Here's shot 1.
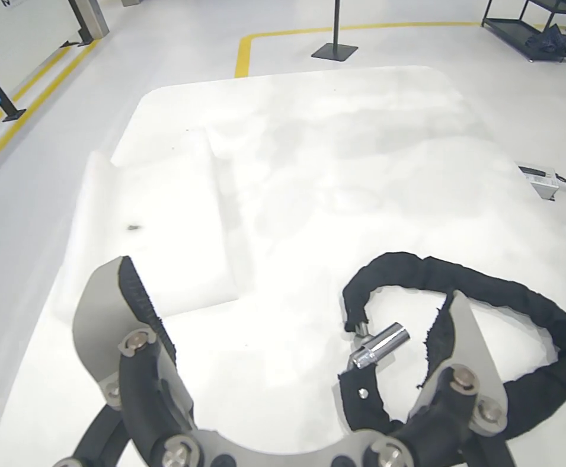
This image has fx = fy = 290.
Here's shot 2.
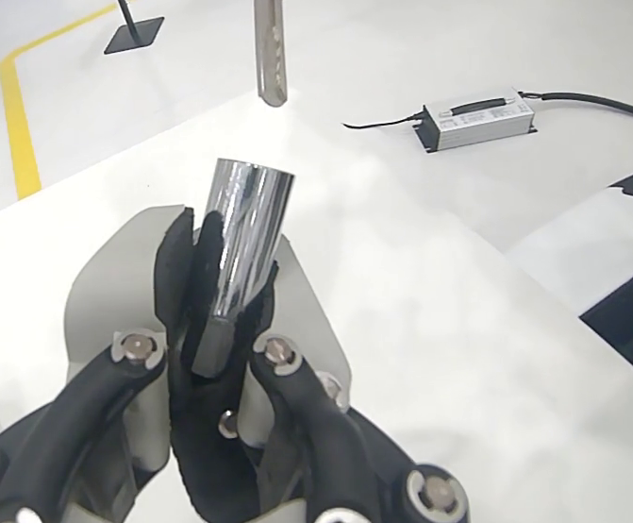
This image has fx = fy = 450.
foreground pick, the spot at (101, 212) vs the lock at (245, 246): The lock at (245, 246).
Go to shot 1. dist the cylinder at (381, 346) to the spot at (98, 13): 14.4 feet.
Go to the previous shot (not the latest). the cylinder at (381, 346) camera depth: 0.7 feet.
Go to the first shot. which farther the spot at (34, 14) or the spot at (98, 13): The spot at (98, 13).
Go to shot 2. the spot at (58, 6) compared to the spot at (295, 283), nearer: The spot at (295, 283).
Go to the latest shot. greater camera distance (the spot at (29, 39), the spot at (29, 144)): The spot at (29, 39).
